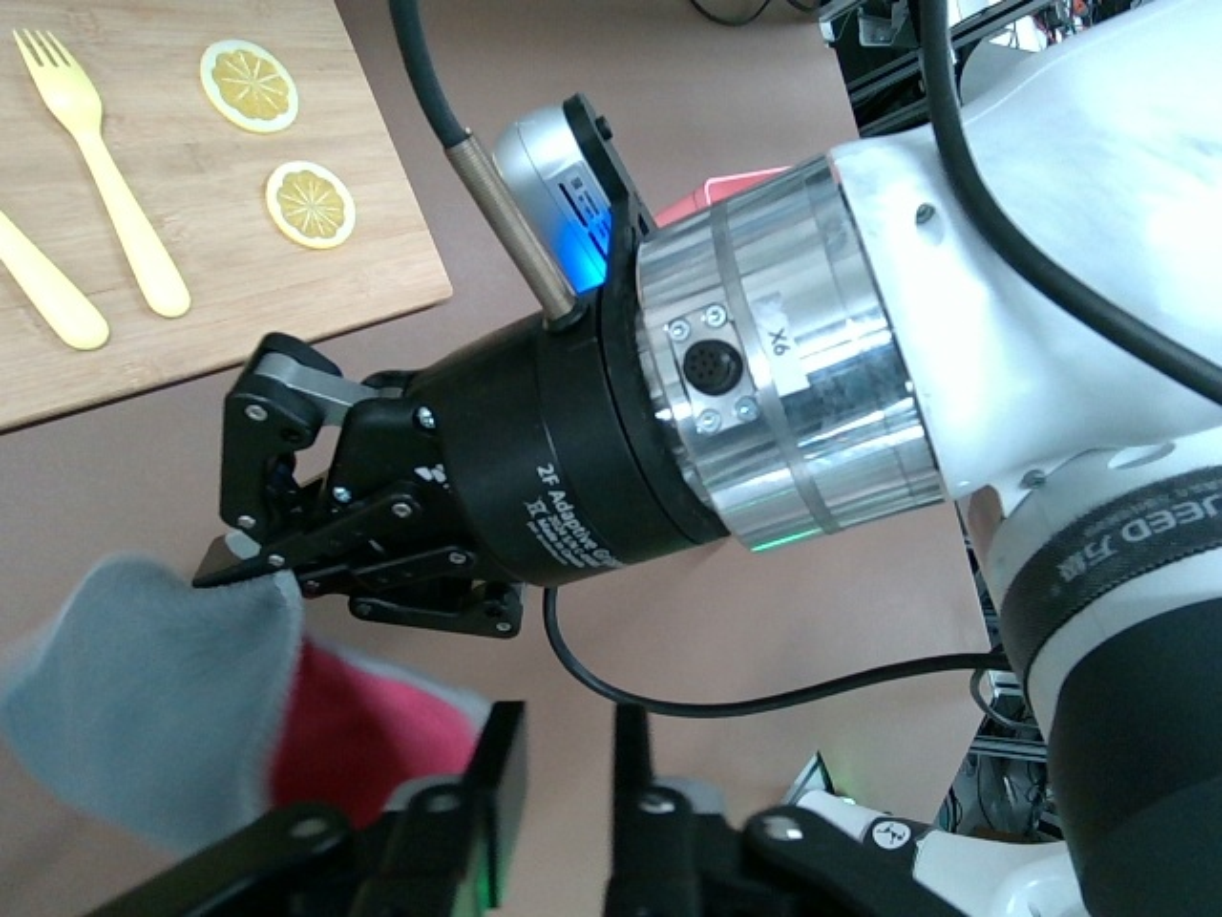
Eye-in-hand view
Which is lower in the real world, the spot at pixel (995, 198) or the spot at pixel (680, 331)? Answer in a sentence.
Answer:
The one that's lower is the spot at pixel (680, 331).
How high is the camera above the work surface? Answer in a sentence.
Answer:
The lens's height over the work surface is 46.1 cm.
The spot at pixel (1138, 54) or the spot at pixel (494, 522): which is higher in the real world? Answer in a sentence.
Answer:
Of the spot at pixel (1138, 54) and the spot at pixel (494, 522), the spot at pixel (1138, 54) is higher.
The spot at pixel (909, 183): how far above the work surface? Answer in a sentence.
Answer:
Measured up from the work surface, the spot at pixel (909, 183) is at 39.5 cm.
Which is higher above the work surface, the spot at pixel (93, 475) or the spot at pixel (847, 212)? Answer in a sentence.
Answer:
The one that's higher is the spot at pixel (847, 212).
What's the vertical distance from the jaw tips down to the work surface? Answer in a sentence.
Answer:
The tool tip's height over the work surface is 33.4 cm.
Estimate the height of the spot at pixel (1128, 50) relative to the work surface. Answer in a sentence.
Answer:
Measured up from the work surface, the spot at pixel (1128, 50) is at 43.7 cm.
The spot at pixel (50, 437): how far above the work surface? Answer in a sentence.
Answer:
Relative to the work surface, the height of the spot at pixel (50, 437) is 0.0 cm.
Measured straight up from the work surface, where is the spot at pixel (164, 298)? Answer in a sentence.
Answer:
The spot at pixel (164, 298) is 1.7 cm above the work surface.
